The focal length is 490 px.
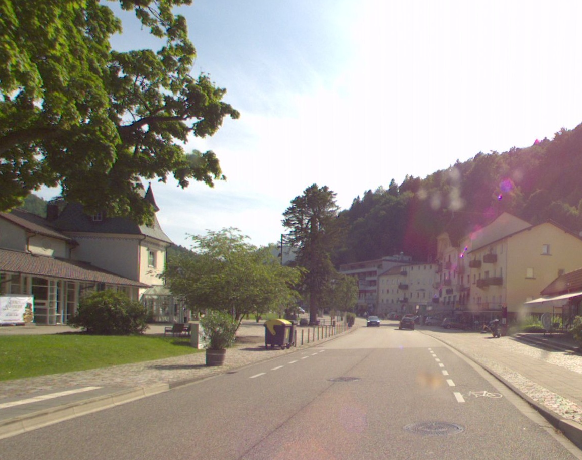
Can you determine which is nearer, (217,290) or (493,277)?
(217,290)

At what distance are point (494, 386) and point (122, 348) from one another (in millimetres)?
13321

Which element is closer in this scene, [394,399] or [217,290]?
[394,399]

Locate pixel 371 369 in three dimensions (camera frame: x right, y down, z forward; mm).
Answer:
(2304, 3960, 13704)

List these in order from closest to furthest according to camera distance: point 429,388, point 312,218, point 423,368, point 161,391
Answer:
point 429,388, point 161,391, point 423,368, point 312,218

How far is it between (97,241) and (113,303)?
28.3 m

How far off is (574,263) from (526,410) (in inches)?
2427

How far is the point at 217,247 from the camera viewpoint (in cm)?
2653

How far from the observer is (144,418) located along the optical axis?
8.13 m

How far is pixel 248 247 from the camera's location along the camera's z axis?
30686 millimetres

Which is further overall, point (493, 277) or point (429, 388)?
point (493, 277)

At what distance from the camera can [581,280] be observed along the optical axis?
24.9 meters

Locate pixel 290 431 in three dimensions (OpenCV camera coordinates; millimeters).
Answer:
(-6, 2691, 6542)

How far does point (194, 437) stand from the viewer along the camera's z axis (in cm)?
652

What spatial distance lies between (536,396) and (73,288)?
39953mm

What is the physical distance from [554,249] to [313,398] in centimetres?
6050

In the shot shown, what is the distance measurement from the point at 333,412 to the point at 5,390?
619 centimetres

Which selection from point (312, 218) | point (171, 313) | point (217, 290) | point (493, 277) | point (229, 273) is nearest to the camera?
point (217, 290)

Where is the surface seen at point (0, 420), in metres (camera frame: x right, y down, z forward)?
(-3.77, 2.59, 7.49)

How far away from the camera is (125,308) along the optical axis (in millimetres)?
23797

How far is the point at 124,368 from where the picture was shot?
49.2ft

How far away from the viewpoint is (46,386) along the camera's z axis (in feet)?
35.3

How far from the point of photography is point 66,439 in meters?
6.89
